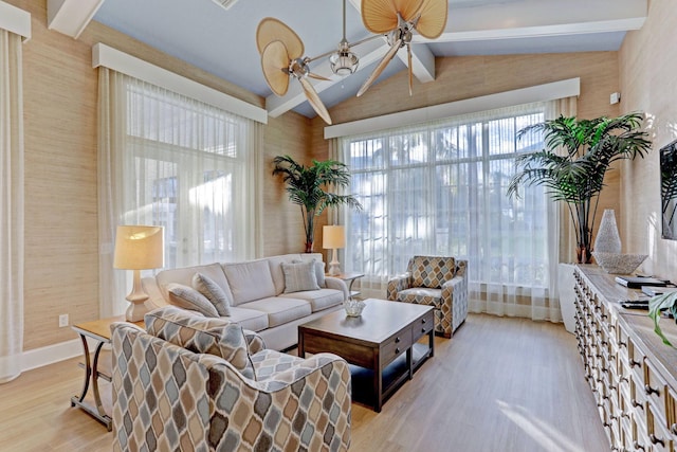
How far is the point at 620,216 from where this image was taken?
13.7ft

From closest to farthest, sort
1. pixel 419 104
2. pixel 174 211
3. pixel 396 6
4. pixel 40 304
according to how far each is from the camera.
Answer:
pixel 396 6 < pixel 40 304 < pixel 174 211 < pixel 419 104

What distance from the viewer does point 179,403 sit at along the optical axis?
1.42m

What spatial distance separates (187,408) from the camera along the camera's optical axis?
4.54 ft

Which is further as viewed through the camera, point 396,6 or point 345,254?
point 345,254

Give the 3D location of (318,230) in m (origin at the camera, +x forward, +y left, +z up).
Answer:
(6.72, 0.38, -0.08)

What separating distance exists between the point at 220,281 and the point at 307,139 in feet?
12.8

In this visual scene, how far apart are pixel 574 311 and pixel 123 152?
5382mm

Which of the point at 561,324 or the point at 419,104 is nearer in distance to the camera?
the point at 561,324

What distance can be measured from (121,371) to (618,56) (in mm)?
5870

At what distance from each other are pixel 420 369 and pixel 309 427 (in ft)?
5.77

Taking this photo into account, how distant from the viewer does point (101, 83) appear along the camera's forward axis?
365 centimetres

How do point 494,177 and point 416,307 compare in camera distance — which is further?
point 494,177

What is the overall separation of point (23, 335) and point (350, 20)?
481 cm

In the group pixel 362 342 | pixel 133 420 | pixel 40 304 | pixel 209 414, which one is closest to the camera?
pixel 209 414

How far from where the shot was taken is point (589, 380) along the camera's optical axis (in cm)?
270

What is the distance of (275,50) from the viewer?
8.16ft

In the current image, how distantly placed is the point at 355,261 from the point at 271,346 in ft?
10.2

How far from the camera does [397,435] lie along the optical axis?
216cm

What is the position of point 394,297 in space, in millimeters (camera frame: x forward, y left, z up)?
(4426, -712, -922)

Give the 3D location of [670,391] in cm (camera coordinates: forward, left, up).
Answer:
(105, -101, -50)

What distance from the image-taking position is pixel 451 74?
17.5ft

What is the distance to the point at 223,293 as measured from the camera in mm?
3256
